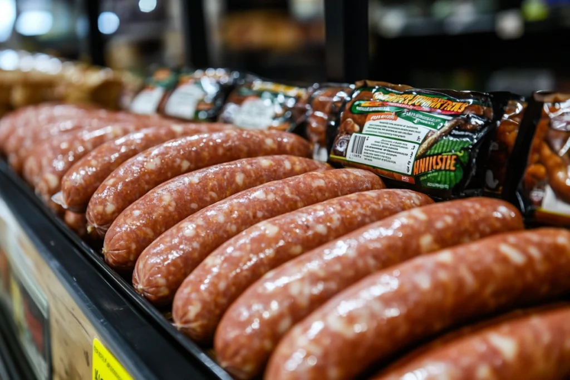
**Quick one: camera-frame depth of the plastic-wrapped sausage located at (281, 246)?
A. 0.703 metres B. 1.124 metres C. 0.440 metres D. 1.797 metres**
C.

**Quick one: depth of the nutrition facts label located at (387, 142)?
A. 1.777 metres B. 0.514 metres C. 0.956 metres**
B.

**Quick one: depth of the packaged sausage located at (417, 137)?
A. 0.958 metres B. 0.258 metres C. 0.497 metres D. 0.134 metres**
C.

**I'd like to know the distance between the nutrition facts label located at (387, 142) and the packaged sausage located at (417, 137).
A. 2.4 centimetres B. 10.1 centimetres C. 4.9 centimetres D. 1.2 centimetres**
A.

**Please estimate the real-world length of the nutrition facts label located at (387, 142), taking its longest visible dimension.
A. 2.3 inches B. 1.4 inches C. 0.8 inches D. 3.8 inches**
A.

